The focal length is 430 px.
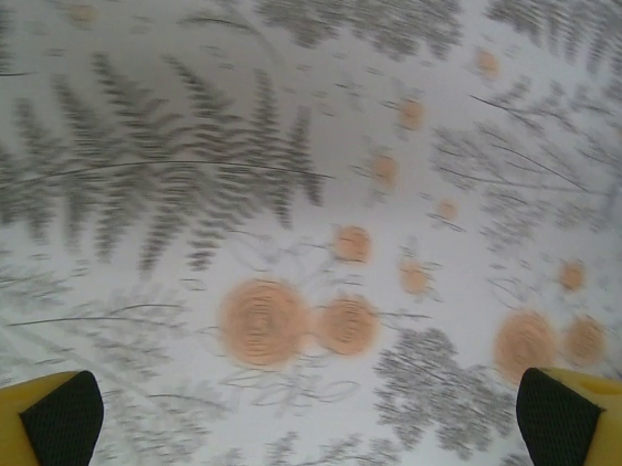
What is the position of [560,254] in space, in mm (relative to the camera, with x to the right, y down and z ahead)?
(145, 13, 252)

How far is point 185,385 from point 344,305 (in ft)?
0.266

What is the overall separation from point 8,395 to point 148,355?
0.108 m

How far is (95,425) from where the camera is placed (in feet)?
0.298

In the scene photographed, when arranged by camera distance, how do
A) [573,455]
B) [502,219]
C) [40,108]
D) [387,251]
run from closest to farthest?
[573,455] < [40,108] < [387,251] < [502,219]

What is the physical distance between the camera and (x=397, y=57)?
0.760 ft

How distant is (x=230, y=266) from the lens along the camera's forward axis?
0.195 meters

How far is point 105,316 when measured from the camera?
0.582ft

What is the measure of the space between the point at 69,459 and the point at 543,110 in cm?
28.2

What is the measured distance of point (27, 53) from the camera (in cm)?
17.8

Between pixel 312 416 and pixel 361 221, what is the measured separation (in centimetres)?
9.6

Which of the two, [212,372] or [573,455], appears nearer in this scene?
[573,455]

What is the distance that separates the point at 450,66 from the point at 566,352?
175mm

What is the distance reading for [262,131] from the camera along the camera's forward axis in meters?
0.205

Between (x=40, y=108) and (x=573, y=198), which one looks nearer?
(x=40, y=108)

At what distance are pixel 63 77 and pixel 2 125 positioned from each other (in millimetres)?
32

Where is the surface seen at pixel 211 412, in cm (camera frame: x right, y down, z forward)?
(-4.4, 7.8, 18.6)

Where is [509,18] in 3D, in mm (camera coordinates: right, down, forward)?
(119, -128, 258)

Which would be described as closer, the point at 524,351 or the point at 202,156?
the point at 202,156

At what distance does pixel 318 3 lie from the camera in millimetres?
221

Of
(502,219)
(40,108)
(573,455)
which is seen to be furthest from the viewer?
(502,219)

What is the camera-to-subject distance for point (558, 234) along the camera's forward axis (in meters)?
0.253

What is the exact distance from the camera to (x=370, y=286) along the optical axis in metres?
0.214
